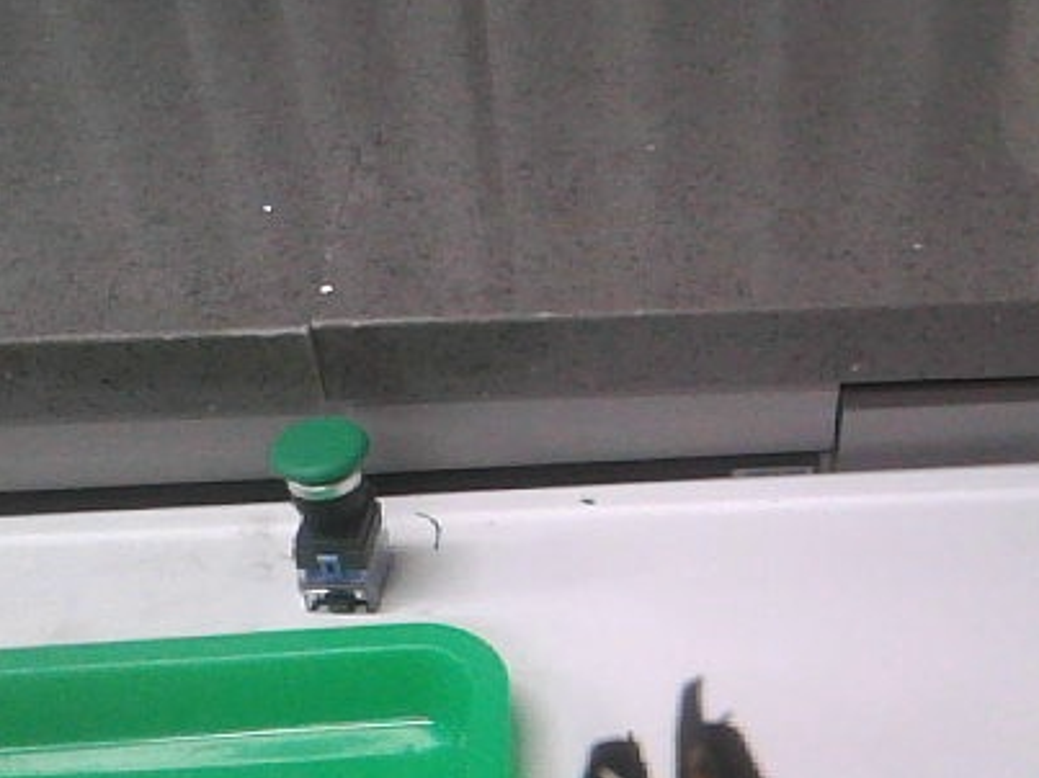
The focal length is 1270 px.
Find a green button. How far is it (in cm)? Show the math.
Location: (326, 449)
Endpoints: (271, 452), (367, 452)
Size in pixels = 367 - 271 = 96 px
Actual size ≈ 3.7 cm
Depth = focal length * actual size / size in pixels = 1270 * 3.7 / 96 = 48.9 cm
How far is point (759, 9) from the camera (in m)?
0.828
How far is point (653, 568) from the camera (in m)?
0.547
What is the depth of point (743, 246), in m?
0.576
